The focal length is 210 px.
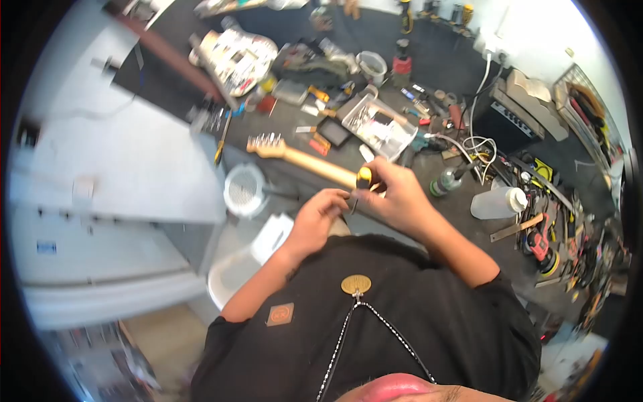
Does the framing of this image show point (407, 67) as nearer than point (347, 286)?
No

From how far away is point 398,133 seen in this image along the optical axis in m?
0.65

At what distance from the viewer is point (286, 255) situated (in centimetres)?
36.4

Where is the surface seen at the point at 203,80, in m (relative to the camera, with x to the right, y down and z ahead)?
(-0.600, -0.590, 0.757)

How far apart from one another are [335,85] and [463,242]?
723mm

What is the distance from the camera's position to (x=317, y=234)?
1.219 ft

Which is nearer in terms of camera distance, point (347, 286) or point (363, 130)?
point (347, 286)

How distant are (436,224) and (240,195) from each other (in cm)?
110.8

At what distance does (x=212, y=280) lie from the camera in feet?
2.71

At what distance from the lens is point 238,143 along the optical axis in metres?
1.20

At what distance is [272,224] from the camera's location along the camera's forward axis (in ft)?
3.81

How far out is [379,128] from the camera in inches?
26.05

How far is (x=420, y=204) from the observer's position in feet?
0.98

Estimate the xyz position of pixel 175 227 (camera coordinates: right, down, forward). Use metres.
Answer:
(-1.521, 0.283, 1.667)

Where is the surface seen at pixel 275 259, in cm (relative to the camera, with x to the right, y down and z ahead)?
(-9.4, 11.2, 36.9)

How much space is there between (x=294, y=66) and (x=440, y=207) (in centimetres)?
73.1

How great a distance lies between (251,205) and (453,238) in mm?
1072

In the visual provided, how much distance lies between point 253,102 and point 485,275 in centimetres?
102.3

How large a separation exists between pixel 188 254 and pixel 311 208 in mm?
1782

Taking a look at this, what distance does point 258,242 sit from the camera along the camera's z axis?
1133mm
